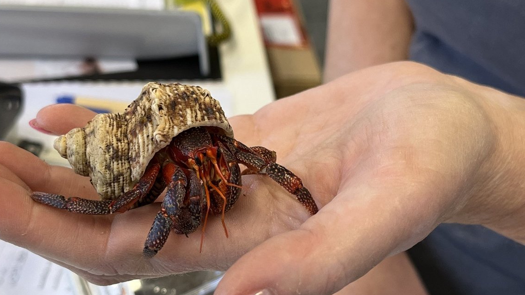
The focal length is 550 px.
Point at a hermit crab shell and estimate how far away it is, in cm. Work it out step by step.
Location: (138, 134)
Endpoints: (73, 167), (211, 96)
Size in pixels = sqrt((211 - 73)^2 + (167 - 96)^2) = 155 px
Physical size ≈ 5.9 cm
Distance = focal length * physical size / size in pixels = 550 * 5.9 / 155 = 20.9 cm
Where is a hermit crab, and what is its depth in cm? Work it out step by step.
Location: (166, 160)
Endpoints: (61, 155), (300, 182)
Size in pixels = sqrt((300 - 61)^2 + (182 - 155)^2) = 241 px
Physical size ≈ 9.1 cm
Distance = focal length * physical size / size in pixels = 550 * 9.1 / 241 = 20.8 cm
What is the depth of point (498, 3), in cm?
23.7
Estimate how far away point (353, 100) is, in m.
0.23
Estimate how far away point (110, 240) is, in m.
0.19
